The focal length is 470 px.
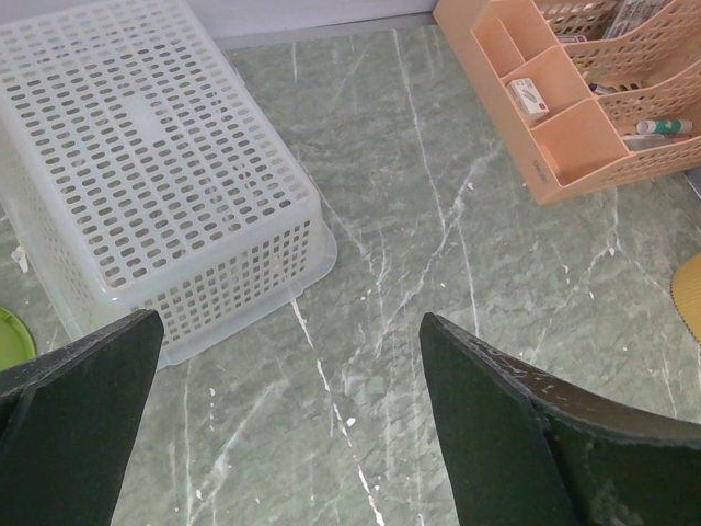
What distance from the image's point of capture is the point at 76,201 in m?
0.337

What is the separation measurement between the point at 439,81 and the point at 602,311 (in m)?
0.350

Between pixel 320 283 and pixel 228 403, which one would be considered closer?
pixel 228 403

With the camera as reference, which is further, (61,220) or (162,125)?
(162,125)

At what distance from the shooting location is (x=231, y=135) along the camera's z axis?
398 millimetres

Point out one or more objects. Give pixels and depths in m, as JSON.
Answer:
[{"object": "white perforated basket", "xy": [140, 164], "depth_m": 0.364}]

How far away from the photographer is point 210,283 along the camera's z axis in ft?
1.221

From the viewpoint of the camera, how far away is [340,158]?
54.6 centimetres

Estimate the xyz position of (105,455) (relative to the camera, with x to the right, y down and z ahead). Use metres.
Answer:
(-0.058, 0.046, 0.107)

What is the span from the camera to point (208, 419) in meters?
0.400

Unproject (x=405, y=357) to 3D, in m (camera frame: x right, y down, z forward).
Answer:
(0.053, 0.094, 0.476)

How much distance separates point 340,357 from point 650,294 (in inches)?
15.76

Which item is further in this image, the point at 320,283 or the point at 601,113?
the point at 601,113

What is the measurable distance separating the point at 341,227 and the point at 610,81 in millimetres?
501

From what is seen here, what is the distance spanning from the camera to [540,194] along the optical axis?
0.600m

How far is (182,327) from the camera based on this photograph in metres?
0.392

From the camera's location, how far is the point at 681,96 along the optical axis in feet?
2.211

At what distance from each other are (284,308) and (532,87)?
1.415 ft
